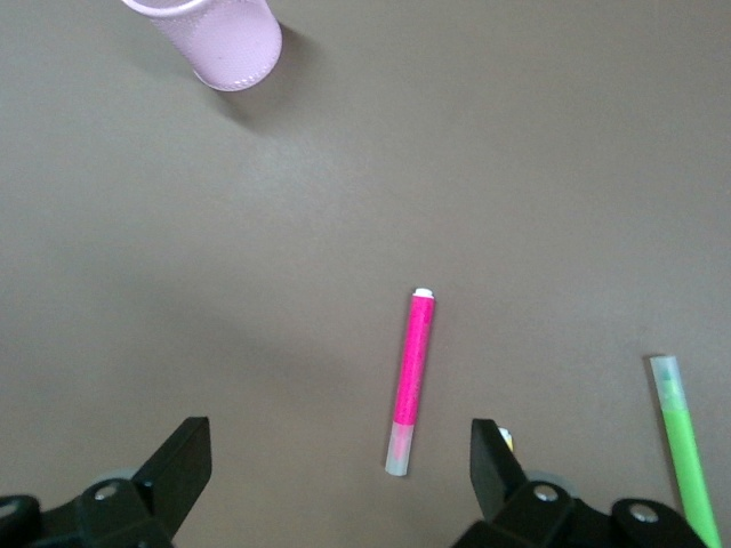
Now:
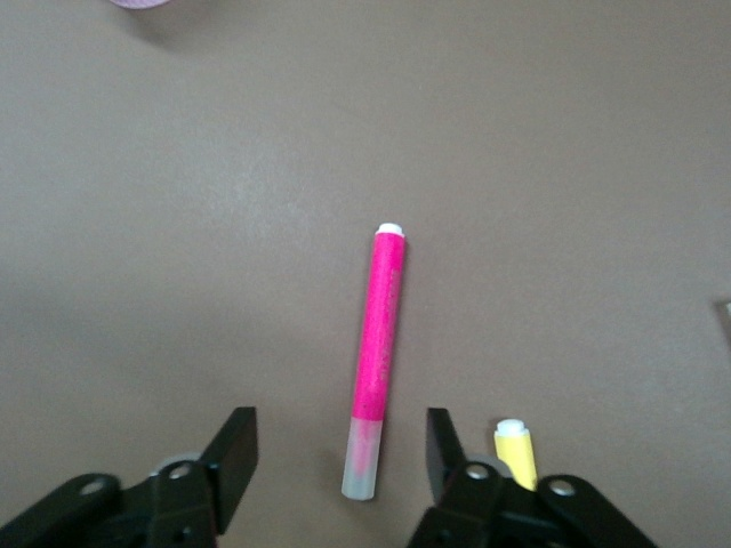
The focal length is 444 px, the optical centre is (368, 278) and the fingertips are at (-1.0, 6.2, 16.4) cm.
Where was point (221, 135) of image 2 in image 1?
[295, 204]
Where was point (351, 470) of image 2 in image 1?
[392, 456]
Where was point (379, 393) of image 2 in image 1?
[413, 406]
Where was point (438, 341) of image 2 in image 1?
[453, 372]
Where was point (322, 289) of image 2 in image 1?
[372, 330]
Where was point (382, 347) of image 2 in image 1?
[416, 376]
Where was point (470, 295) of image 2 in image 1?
[478, 341]
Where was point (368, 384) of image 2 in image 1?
[405, 400]
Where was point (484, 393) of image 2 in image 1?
[484, 408]
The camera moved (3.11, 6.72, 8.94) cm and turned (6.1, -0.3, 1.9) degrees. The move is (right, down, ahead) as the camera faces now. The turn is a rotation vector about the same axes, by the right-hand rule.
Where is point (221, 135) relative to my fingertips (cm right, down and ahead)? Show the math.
In image 1: (295, 204)
Lens distortion: small
Without the rotation = (295, 204) rotated by (-6.1, 0.3, -1.9) degrees = (297, 254)
Shift in y = 254 − 135 = 119 px
Pixels from centre = 254 − 278 = -24 px
Depth = (focal length × move down − pixels from centre × move ahead) / shift = (444 × 6.72 − (-24) × 8.94) / 119 = (2983.68 − (-214.56)) / 119 = 3198.24 / 119 = 26.9 cm
Right of the camera ≈ -9.0 cm
Down from the camera ≈ -8.8 cm
Offset = (right, down, depth) − fingertips = (-9.0, -8.8, 26.9) − (-1.0, 6.2, 16.4) = (-8.0, -15.0, 10.5) cm
If I closed now, would that point be between the fingertips? no
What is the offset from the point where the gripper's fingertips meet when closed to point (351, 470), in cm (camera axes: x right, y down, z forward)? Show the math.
In image 1: (392, 456)
Lens distortion: small
Without the rotation = (392, 456) rotated by (-6.1, 0.3, -1.9) degrees = (403, 513)
Shift in x = 403 − 351 = 52 px
Pixels from centre = 403 − 368 = 35 px
Depth = (focal length × move right − pixels from centre × move ahead) / shift = (444 × 3.11 − 35 × 8.94) / 52 = (1380.84 − 312.9) / 52 = 1067.94 / 52 = 20.5 cm
Right of the camera = (x − centre x) × depth / focal length = (351 − 368) × 20.5 / 444 = -0.8 cm
Down from the camera = (y − centre y) × depth / focal length = (470 − 278) × 20.5 / 444 = 8.9 cm
Offset = (right, down, depth) − fingertips = (-0.8, 8.9, 20.5) − (-1.0, 6.2, 16.4) = (0.2, 2.7, 4.1) cm
If I closed now, would that point be between the fingertips? no
